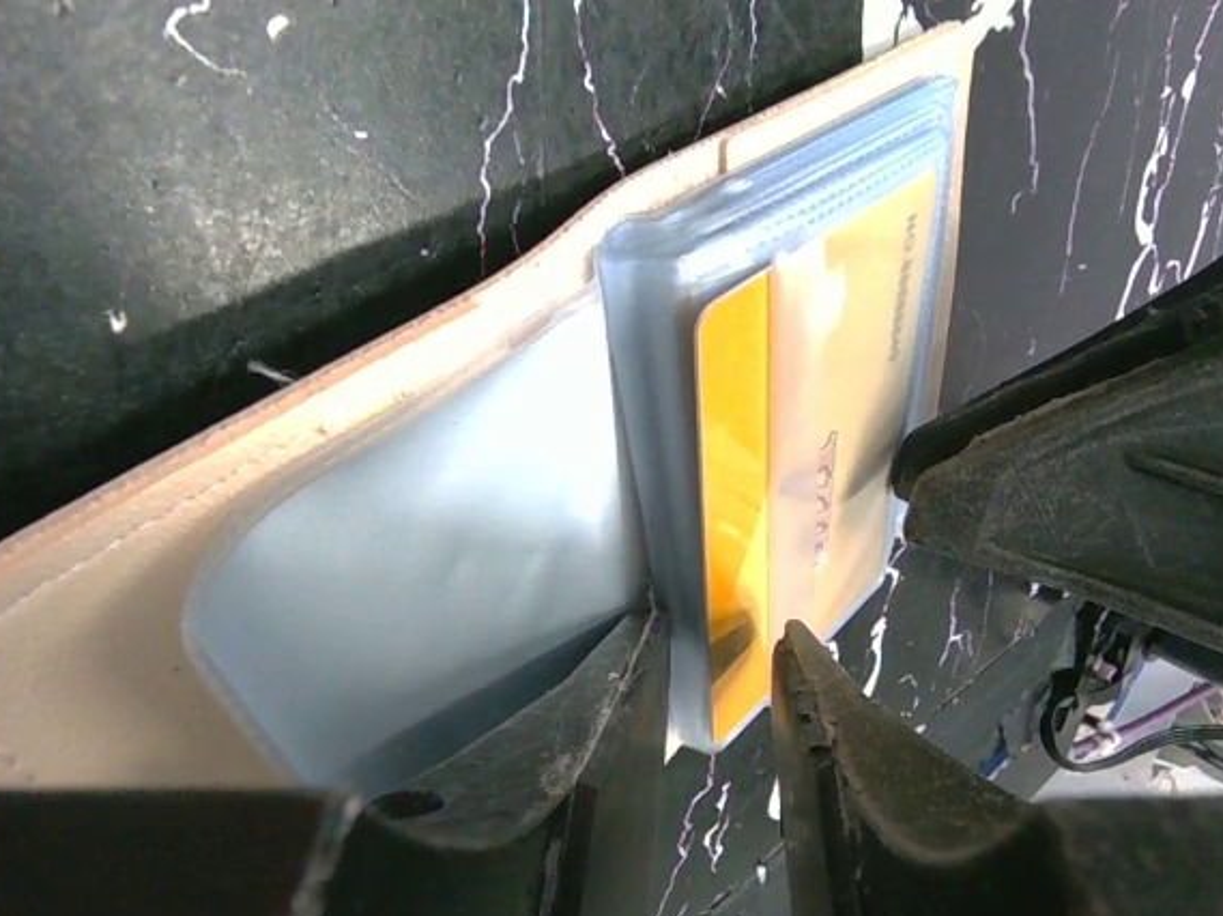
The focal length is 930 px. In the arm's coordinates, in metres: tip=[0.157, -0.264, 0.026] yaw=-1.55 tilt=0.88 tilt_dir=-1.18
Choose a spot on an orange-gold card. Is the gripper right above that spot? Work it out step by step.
Orange-gold card: at (734, 474)
Spot straight below the gripper: (714, 636)
Offset right in the image ≈ 0.003 m
Offset up in the image ≈ 0.029 m
Image right, in the arm's axes = (cos(yaw), sin(yaw)) = (cos(-1.55), sin(-1.55)) = (0.021, -1.000)
Image up, in the arm's axes = (-sin(yaw), cos(yaw)) = (1.000, 0.021)
Move = offset right · image right + offset up · image up = 0.003 · (0.021, -1.000) + 0.029 · (1.000, 0.021) = (0.029, -0.002) m
New position = tip + move = (0.157, -0.264) + (0.029, -0.002) = (0.186, -0.266) m
Distance to move = √(0.029² + (-0.002)²) = 0.029 m
Lined up (within 0.02 m)? 0.029 ≥ 0.02, so no
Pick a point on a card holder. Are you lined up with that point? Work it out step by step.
Card holder: at (50, 646)
Spot straight below the gripper: (714, 636)
Offset right in the image ≈ -0.077 m
Offset up in the image ≈ 0.041 m
Image right, in the arm's axes = (cos(yaw), sin(yaw)) = (cos(-1.55), sin(-1.55)) = (0.021, -1.000)
Image up, in the arm's axes = (-sin(yaw), cos(yaw)) = (1.000, 0.021)
Move = offset right · image right + offset up · image up = -0.077 · (0.021, -1.000) + 0.041 · (1.000, 0.021) = (0.039, 0.078) m
New position = tip + move = (0.157, -0.264) + (0.039, 0.078) = (0.196, -0.186) m
Distance to move = √(0.039² + 0.078²) = 0.087 m
Lined up (within 0.02 m)? 0.087 ≥ 0.02, so no
